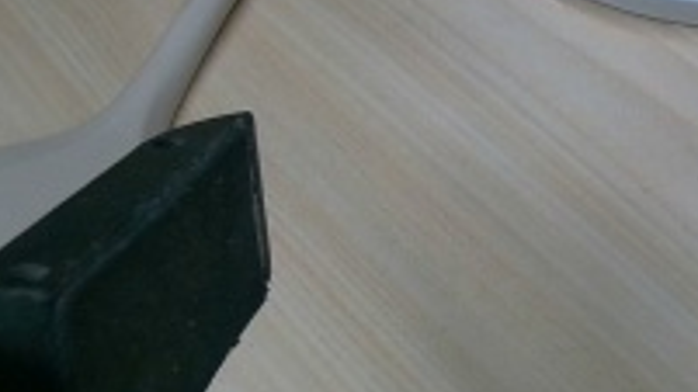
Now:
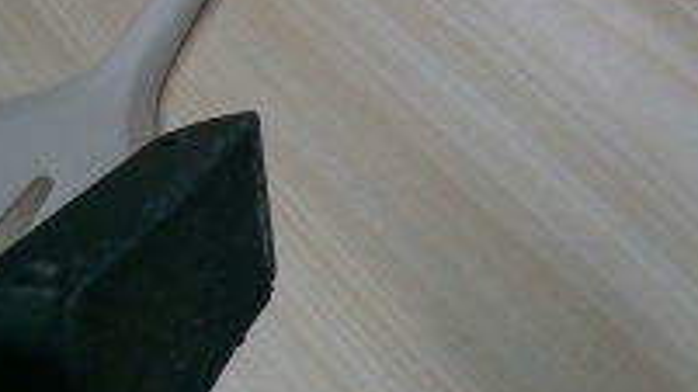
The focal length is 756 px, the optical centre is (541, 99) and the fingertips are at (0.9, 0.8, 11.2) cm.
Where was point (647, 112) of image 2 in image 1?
[635, 144]
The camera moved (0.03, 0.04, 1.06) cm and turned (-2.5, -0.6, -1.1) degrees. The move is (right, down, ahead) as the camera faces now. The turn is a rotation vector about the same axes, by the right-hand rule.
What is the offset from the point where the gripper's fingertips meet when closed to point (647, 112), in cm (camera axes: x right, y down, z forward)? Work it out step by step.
In image 1: (635, 144)
Lens distortion: small
Corrected for the turn = (635, 144) rotated by (2.5, 0.6, 1.1) degrees = (642, 113)
Disparity in x = 642 - 647 = -5 px, too small to triangulate
Depth ≈ 21.0 cm
Right of the camera = (x - centre x) * depth / focal length = (647 - 541) * 21.0 / 756 = 2.9 cm
Down from the camera = (y - centre y) * depth / focal length = (112 - 99) * 21.0 / 756 = 0.4 cm
From the fingertips = (right, down, depth) - fingertips = (2.9, 0.4, 21.0) - (0.9, 0.8, 11.2) = (2.0, -0.4, 9.8) cm
Is that point where the fingertips would close? no
